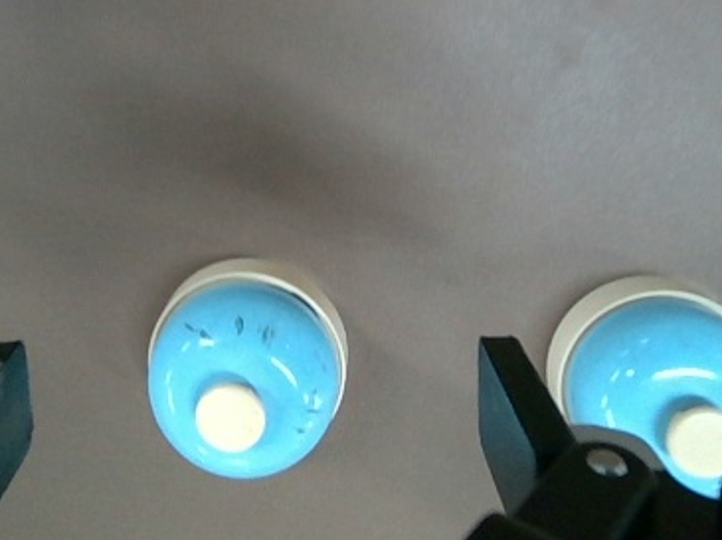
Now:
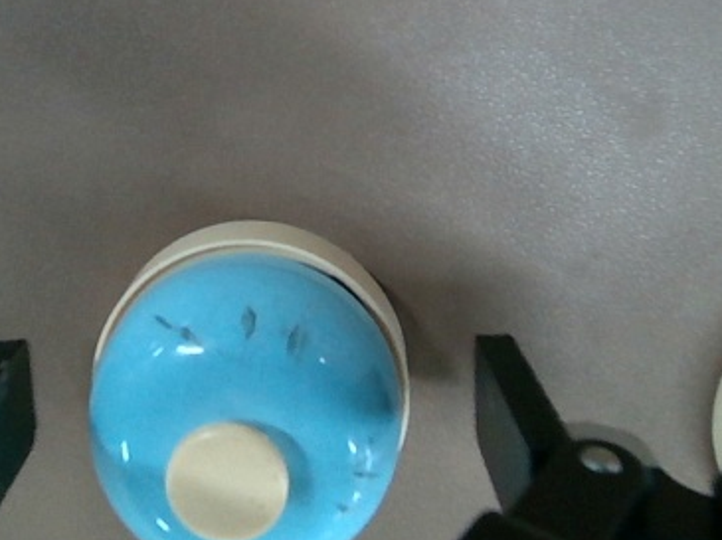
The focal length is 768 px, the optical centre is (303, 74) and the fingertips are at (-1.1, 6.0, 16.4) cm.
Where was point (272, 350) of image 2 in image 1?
[253, 340]
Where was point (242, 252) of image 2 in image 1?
[235, 281]
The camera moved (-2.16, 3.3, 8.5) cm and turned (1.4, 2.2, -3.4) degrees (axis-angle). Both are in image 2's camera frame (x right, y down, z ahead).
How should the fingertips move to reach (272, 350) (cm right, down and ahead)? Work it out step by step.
Match in image 1: (253, 340)
Lens distortion: small
Without the rotation = (253, 340) rotated by (-1.4, -2.2, 3.4) degrees = (206, 358)
Disparity in x = 206 - 272 = -66 px
Pixels from centre = 206 - 303 = -97 px
Depth = (focal length × move right - pixels from centre × move ahead) / disparity = (768 × (-2.16) - (-97) × 8.5) / (-66) = (-1658.88 - (-824.5)) / (-66) = -834.38 / (-66) = 12.6 cm
Right of the camera = (x - centre x) × depth / focal length = (272 - 303) × 12.6 / 768 = -0.5 cm
Down from the camera = (y - centre y) × depth / focal length = (350 - 74) × 12.6 / 768 = 4.5 cm
From the fingertips = (right, down, depth) - fingertips = (-0.5, 4.5, 12.6) - (-1.1, 6.0, 16.4) = (0.6, -1.5, -3.8) cm
Is that point where the fingertips would close? maybe
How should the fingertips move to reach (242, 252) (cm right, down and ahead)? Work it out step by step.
Match in image 1: (235, 281)
Lens distortion: small
Without the rotation = (235, 281) rotated by (-1.4, -2.2, 3.4) degrees = (192, 297)
Disparity in x = 192 - 242 = -50 px
Pixels from centre = 192 - 303 = -111 px
Depth = (focal length × move right - pixels from centre × move ahead) / disparity = (768 × (-2.16) - (-111) × 8.5) / (-50) = (-1658.88 - (-943.5)) / (-50) = -715.38 / (-50) = 14.3 cm
Right of the camera = (x - centre x) × depth / focal length = (242 - 303) × 14.3 / 768 = -1.1 cm
Down from the camera = (y - centre y) × depth / focal length = (252 - 74) × 14.3 / 768 = 3.3 cm
From the fingertips = (right, down, depth) - fingertips = (-1.1, 3.3, 14.3) - (-1.1, 6.0, 16.4) = (0.0, -2.7, -2.1) cm
Is that point where the fingertips would close? no
